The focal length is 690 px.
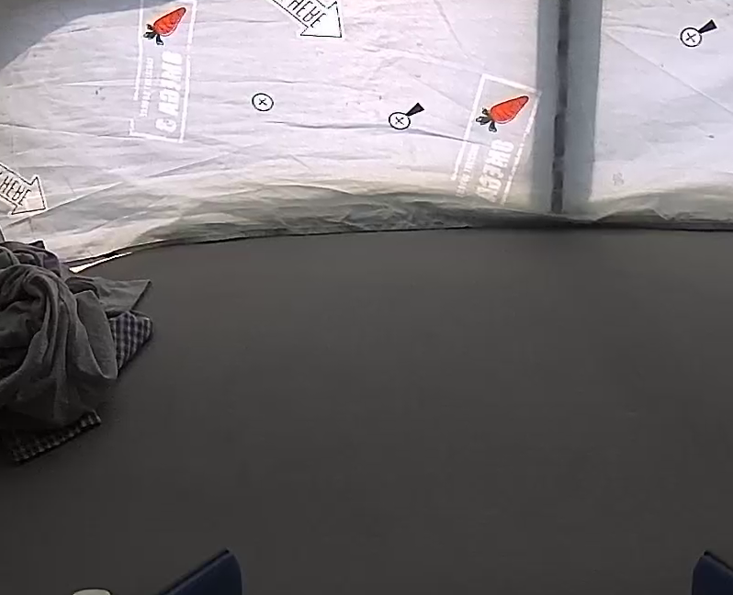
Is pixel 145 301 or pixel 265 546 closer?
pixel 265 546

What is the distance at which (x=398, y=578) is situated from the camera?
442 mm

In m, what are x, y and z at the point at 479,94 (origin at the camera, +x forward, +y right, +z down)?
(0.886, 0.144, -0.276)

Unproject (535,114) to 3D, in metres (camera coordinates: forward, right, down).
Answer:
(0.883, 0.221, -0.252)

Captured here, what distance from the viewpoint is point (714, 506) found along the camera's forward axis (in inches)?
18.08

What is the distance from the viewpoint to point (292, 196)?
1.019 m

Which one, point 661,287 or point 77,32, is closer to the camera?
point 661,287

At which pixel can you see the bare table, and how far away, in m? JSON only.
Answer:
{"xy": [514, 386], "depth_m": 0.625}

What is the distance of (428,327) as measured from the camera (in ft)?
2.401

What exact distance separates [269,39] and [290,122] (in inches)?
4.94

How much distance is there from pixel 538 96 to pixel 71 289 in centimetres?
63.1

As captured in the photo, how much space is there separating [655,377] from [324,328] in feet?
1.158

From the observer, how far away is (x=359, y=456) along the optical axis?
0.559 metres

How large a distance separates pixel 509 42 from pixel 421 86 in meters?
0.132

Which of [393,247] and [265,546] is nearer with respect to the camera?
[265,546]

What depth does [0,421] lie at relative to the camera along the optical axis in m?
0.605

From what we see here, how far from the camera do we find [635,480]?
1.626 ft

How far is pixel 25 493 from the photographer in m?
0.555
